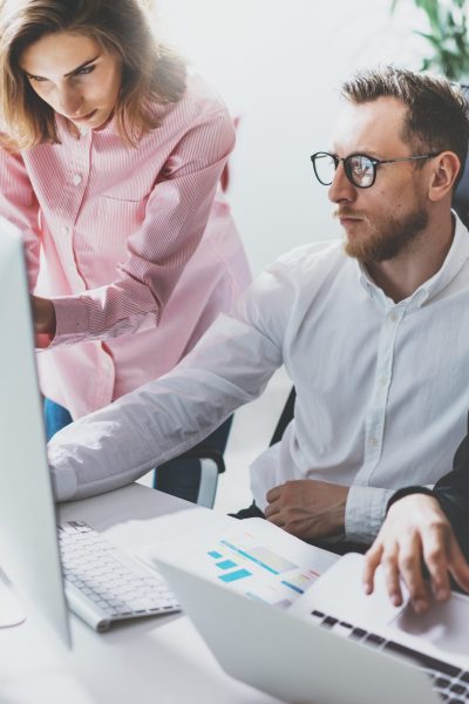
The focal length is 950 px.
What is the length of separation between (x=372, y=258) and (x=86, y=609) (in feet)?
2.66

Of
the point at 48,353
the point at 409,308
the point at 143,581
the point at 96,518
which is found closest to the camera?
the point at 143,581

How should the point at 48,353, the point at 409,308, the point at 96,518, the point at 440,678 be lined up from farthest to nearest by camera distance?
the point at 48,353
the point at 409,308
the point at 96,518
the point at 440,678

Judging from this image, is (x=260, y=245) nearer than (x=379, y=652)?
No

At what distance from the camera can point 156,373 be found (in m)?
1.92

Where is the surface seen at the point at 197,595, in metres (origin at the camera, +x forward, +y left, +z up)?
(0.79, 0.03, -0.20)

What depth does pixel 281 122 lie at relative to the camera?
12.6 feet

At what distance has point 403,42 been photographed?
3.74 meters

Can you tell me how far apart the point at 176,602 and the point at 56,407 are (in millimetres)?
1024

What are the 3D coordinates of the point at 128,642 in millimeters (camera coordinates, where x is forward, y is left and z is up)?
(971, 109, -298)

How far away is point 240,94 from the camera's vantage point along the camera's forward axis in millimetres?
3750

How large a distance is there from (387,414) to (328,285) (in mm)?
253

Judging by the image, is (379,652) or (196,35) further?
(196,35)

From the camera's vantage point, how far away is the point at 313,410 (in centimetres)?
161

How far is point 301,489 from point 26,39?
84 cm

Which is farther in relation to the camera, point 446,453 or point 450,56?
point 450,56

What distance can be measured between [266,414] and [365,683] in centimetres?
294

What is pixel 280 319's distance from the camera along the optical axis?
5.34 ft

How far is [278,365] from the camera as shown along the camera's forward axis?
1667 millimetres

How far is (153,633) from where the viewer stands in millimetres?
990

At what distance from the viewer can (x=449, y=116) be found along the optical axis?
160cm

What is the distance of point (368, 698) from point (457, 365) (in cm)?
82

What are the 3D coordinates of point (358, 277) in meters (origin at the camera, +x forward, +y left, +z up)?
(1.59, -0.21, 0.13)
